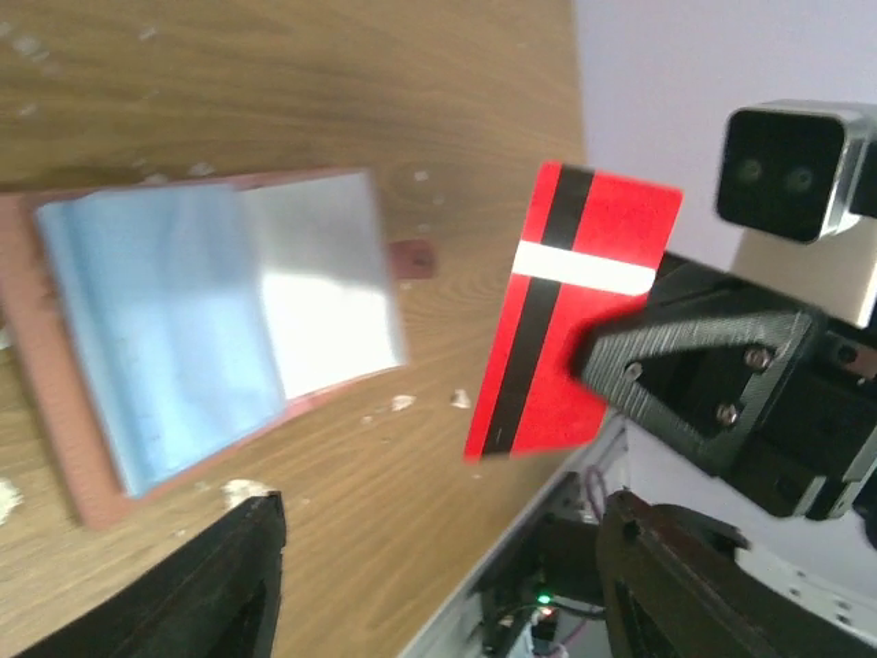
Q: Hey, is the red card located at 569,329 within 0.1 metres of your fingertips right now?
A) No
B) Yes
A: B
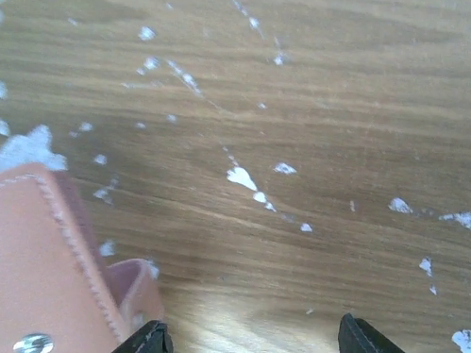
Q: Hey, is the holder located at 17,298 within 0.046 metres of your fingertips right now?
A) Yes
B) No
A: B
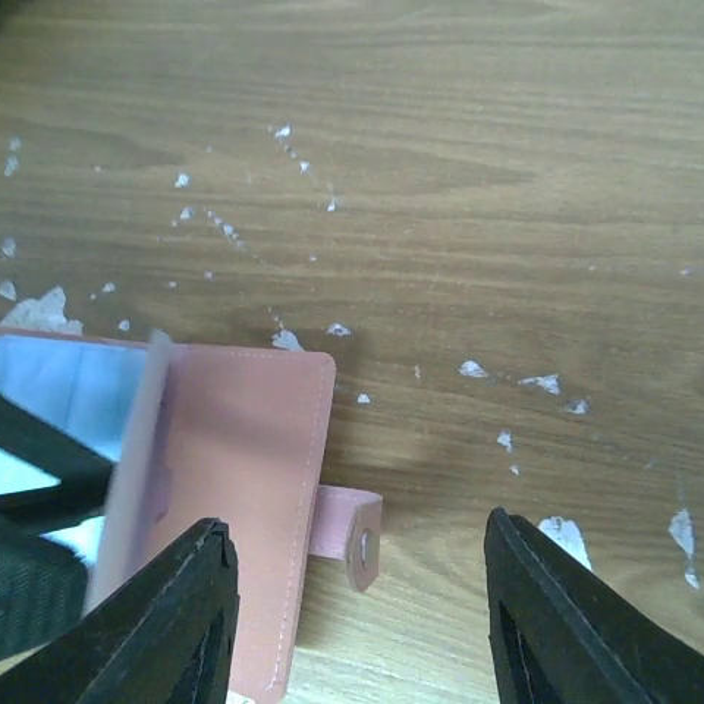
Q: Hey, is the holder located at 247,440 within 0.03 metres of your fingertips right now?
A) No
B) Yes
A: A
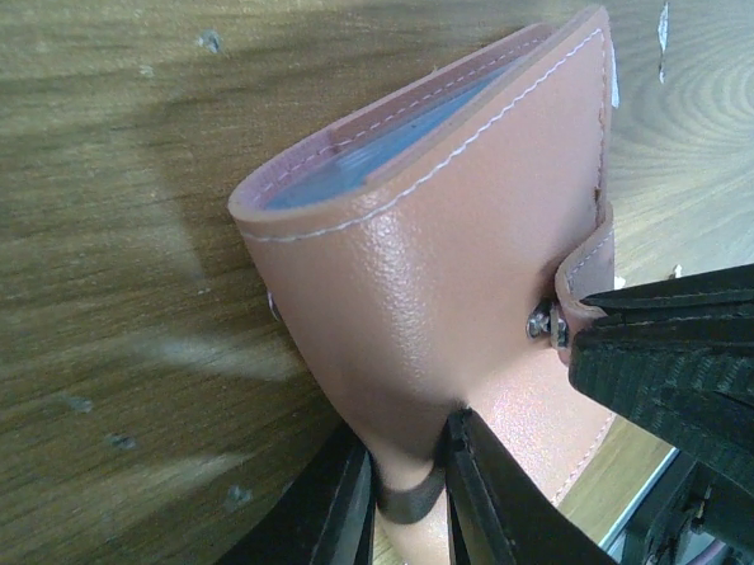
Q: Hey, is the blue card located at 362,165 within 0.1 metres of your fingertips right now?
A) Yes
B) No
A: A
